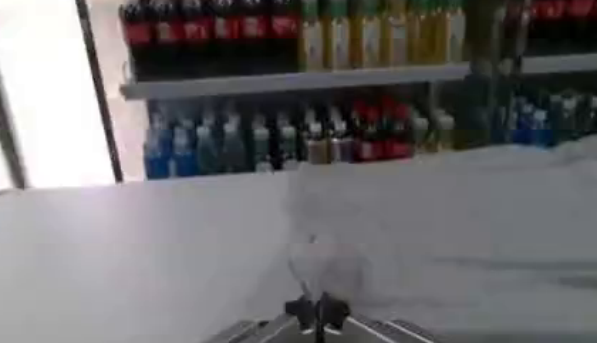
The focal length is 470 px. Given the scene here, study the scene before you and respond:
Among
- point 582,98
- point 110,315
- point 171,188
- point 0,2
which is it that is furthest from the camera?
point 0,2

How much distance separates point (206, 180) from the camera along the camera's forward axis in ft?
1.558

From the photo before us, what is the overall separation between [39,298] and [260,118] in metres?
1.080

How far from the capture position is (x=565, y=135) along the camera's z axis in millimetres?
1327

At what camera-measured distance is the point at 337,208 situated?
1.344 feet

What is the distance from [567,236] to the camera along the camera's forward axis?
13.95 inches

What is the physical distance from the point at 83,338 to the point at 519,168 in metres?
0.411

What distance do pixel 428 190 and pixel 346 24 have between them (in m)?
0.837

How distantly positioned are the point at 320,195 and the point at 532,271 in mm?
185

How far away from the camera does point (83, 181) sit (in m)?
1.951

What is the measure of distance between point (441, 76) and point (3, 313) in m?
1.135

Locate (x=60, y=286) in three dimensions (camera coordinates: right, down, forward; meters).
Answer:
(-0.168, 0.081, 0.323)

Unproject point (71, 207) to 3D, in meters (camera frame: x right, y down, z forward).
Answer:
(-0.214, 0.033, 0.434)

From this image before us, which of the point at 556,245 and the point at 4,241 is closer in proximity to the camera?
the point at 556,245

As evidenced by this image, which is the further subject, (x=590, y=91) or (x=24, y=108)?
(x=24, y=108)

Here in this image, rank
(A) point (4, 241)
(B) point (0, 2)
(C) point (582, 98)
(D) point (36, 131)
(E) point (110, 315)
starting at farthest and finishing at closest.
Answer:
1. (D) point (36, 131)
2. (B) point (0, 2)
3. (C) point (582, 98)
4. (A) point (4, 241)
5. (E) point (110, 315)

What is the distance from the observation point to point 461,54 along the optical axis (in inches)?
48.32

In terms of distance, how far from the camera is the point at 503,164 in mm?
478

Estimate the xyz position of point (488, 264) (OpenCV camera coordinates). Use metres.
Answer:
(0.132, 0.064, 0.326)

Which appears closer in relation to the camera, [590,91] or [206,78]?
[206,78]

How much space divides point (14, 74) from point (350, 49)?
1332mm

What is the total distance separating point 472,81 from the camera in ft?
4.087

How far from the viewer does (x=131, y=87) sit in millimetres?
1177
